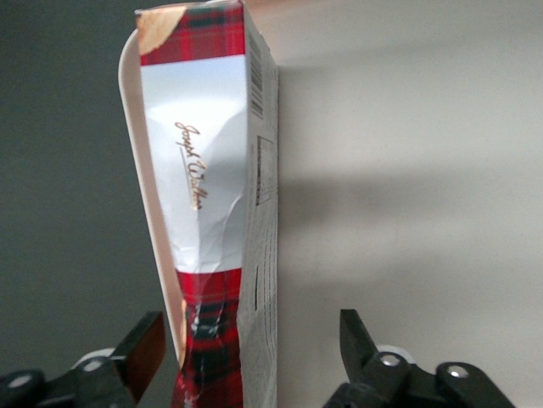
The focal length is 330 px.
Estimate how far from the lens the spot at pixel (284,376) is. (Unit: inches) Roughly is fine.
9
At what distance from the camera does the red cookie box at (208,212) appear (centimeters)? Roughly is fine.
10
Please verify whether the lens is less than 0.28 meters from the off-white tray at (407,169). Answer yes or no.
Yes.
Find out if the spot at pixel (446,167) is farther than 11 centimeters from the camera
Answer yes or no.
Yes.
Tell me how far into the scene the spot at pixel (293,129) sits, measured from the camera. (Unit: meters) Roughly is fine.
0.20
